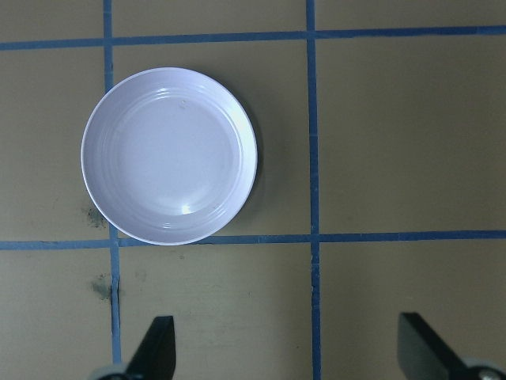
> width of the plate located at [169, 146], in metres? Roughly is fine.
about 0.20m
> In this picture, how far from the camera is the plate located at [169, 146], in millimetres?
about 429mm
